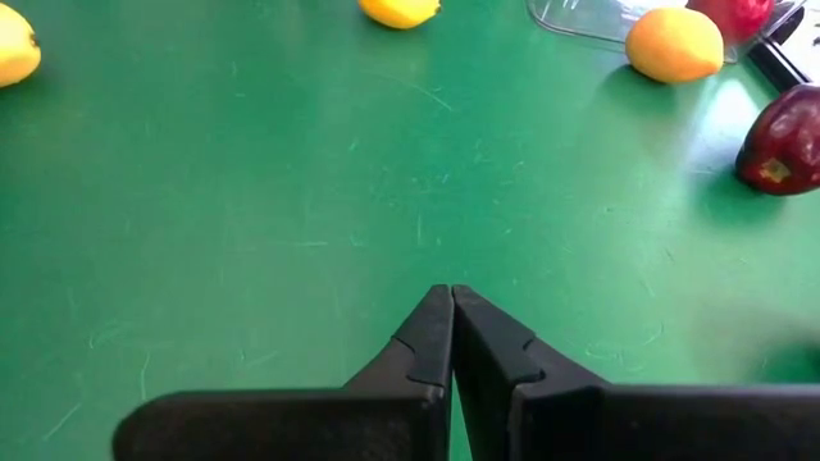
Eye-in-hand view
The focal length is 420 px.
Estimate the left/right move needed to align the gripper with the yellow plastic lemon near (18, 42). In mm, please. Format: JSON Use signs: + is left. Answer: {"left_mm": 229}
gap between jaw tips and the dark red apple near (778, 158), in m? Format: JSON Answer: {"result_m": 0.302}
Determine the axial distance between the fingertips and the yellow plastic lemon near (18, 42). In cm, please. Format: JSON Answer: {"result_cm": 14.8}
